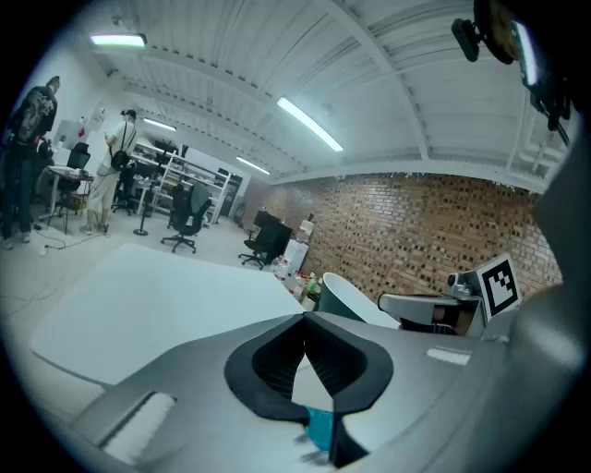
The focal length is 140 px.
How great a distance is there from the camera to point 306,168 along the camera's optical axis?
3752 millimetres

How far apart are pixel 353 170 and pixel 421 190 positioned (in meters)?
1.301

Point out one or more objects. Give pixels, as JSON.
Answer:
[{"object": "bag", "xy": [319, 429]}]

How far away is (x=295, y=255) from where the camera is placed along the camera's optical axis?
2.507 metres

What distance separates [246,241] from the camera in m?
2.737

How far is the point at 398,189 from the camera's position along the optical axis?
1.630m

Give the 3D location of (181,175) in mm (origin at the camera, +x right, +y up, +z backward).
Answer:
(-3436, 1866, -3181)

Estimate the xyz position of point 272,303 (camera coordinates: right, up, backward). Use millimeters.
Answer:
(-105, -271, -541)

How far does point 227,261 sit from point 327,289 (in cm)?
188.5

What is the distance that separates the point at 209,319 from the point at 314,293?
160.0 centimetres

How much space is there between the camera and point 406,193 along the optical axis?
5.019 feet

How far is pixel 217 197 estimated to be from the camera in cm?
412.0

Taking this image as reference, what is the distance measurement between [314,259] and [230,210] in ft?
13.055

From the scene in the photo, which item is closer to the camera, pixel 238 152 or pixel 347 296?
pixel 347 296

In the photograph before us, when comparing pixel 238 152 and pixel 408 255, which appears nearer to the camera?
pixel 408 255

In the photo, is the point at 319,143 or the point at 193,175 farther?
the point at 193,175

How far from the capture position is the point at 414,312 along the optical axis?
0.418 ft

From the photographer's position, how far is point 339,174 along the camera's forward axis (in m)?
2.610
